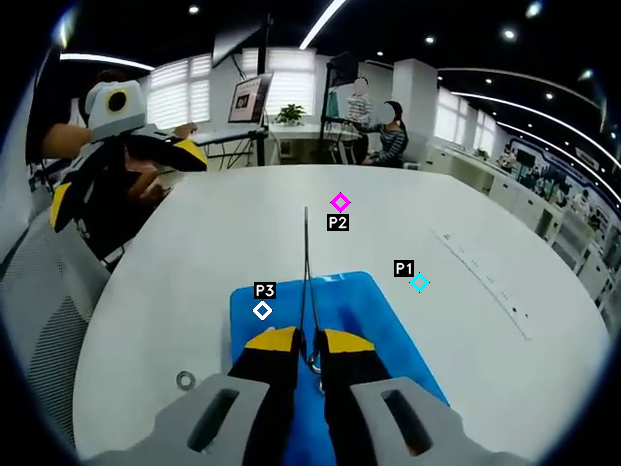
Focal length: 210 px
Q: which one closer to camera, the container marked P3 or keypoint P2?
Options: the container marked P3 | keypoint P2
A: the container marked P3
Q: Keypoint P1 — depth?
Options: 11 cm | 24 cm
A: 24 cm
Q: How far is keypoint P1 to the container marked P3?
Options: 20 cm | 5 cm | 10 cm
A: 20 cm
